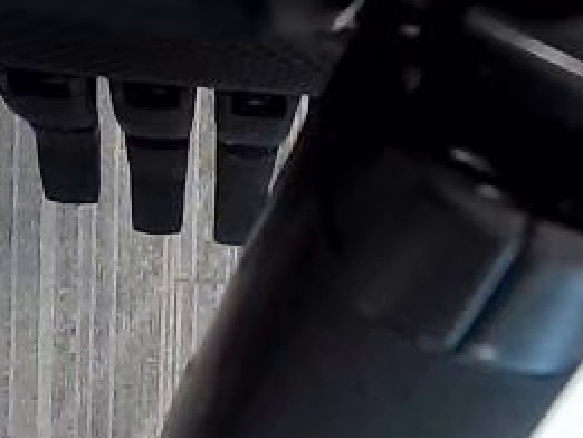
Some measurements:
Compute the norm of the vector from the spot at pixel (x=434, y=175) to the spot at pixel (x=27, y=309). Answer in mm. Return JSON.
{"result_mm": 615}

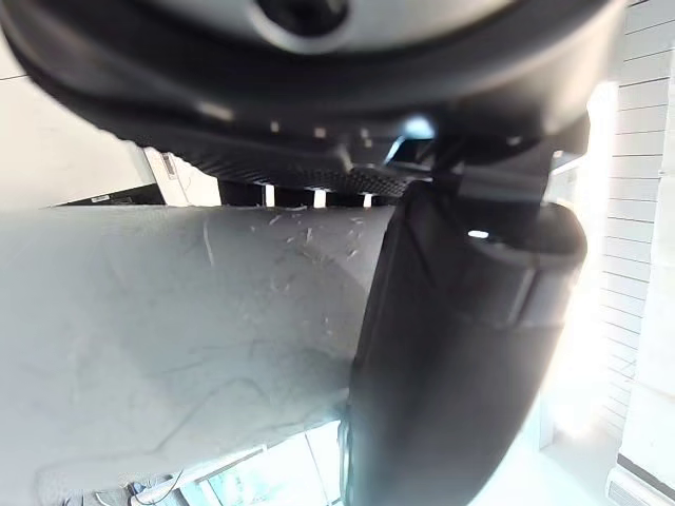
Compute the norm of the vector from the spot at pixel (x=270, y=231) to the spot at pixel (x=58, y=304). Answer in mm. Return JSON.
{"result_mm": 51}

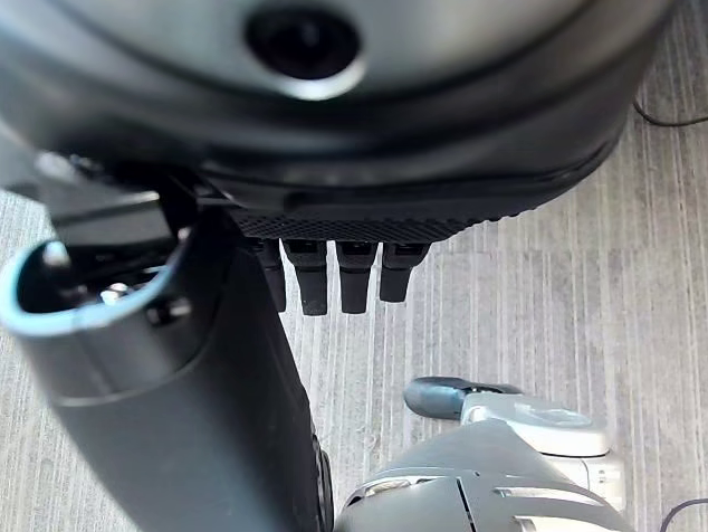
Compute the norm of the vector from the spot at pixel (x=667, y=119) to the spot at pixel (x=489, y=192). Answer in mm. Return JSON.
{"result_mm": 787}

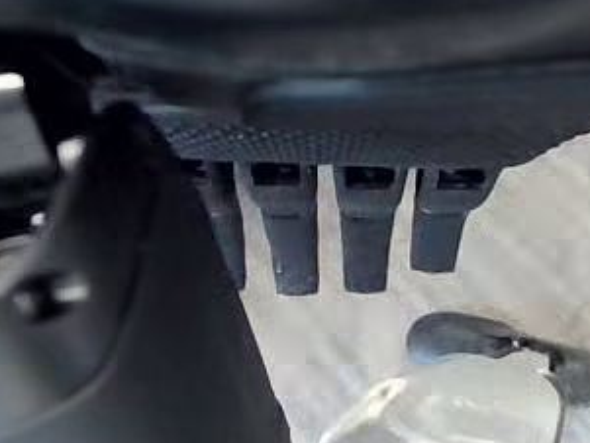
Compute the norm of the vector from the spot at pixel (x=161, y=155) to the spot at pixel (x=67, y=63). Answer in mm. Return JSON.
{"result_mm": 13}

